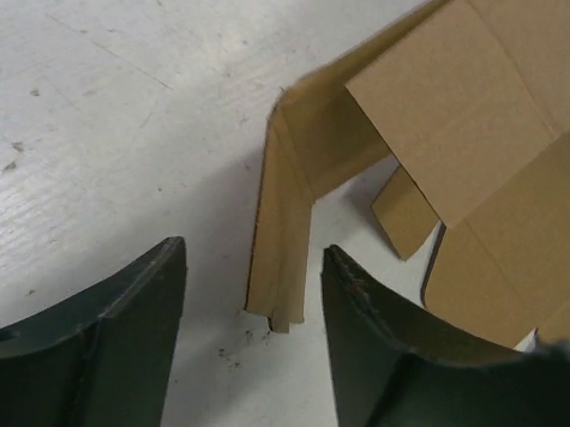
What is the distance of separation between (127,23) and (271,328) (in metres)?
0.127

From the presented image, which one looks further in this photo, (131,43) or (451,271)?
(451,271)

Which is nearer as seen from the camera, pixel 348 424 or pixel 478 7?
pixel 348 424

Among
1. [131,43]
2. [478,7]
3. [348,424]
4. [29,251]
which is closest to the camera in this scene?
[348,424]

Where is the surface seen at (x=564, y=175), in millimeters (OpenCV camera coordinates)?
(146, -20, 249)

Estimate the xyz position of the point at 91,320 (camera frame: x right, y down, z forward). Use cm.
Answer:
(-3.4, 1.9, 8.2)

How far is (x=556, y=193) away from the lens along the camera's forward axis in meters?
0.248

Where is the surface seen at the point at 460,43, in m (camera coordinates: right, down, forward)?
(0.045, -0.044, 0.121)

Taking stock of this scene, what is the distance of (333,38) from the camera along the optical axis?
0.219 m

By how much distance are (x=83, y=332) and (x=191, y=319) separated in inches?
3.74

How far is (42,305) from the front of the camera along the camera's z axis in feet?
0.478

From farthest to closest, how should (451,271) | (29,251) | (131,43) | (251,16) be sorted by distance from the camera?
(451,271)
(251,16)
(131,43)
(29,251)

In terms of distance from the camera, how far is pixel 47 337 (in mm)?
73

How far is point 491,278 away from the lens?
0.239 m

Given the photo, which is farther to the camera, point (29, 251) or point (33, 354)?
point (29, 251)

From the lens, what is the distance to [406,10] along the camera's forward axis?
0.246m

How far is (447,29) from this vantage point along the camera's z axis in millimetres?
120

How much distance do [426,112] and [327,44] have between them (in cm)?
11.1

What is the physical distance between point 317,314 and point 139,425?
0.345ft

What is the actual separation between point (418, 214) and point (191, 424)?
5.32 inches

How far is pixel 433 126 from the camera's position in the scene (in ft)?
0.396

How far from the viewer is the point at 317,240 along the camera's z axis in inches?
7.88
